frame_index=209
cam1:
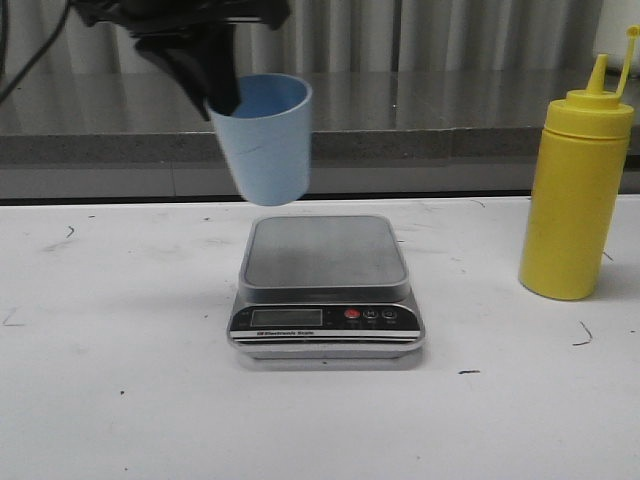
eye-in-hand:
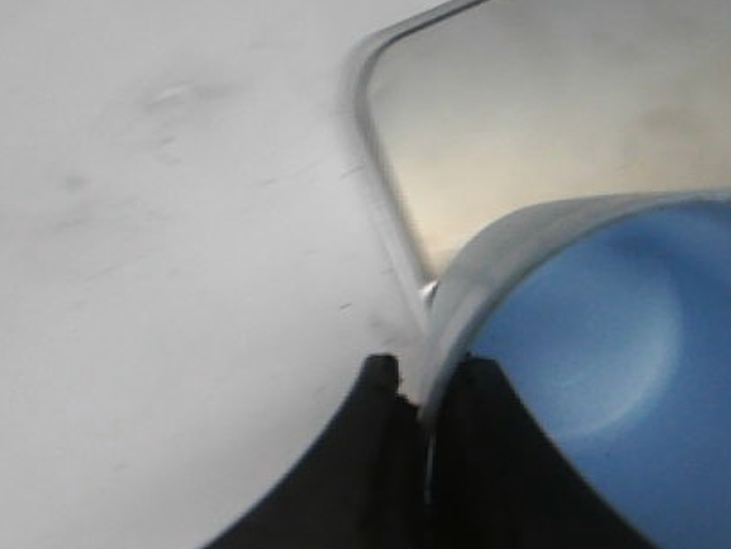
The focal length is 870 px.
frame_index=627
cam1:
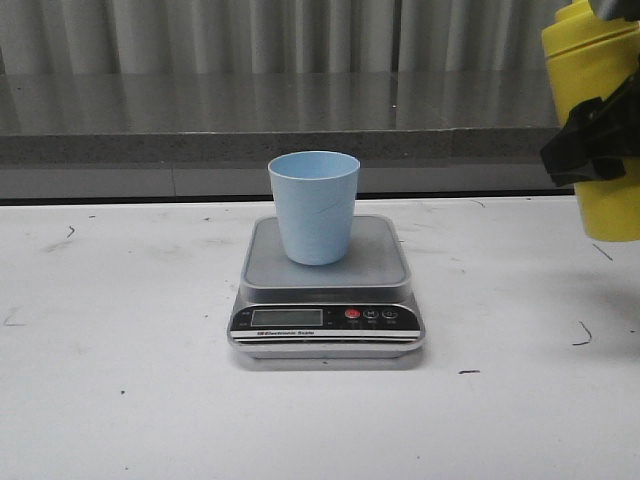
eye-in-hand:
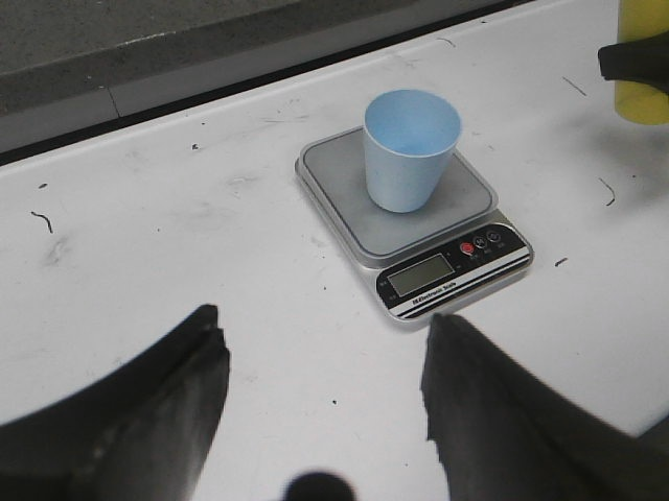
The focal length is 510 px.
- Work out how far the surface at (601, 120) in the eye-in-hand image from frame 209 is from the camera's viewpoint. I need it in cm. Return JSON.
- {"value_cm": 25.6}
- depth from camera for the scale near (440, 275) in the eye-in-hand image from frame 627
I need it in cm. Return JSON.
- {"value_cm": 42.5}
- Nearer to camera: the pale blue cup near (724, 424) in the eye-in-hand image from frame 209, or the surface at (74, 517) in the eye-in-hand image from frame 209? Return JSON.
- {"value": "pale blue cup near (724, 424) in the eye-in-hand image from frame 209"}
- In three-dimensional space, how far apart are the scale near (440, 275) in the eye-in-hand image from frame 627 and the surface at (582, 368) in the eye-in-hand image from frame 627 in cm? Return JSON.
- {"value_cm": 12.9}
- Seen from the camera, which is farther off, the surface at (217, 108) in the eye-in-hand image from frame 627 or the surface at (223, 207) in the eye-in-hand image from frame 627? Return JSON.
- {"value": "surface at (217, 108) in the eye-in-hand image from frame 627"}
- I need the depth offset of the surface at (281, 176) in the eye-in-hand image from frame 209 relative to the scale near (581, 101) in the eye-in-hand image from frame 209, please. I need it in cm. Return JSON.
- {"value_cm": 4.3}
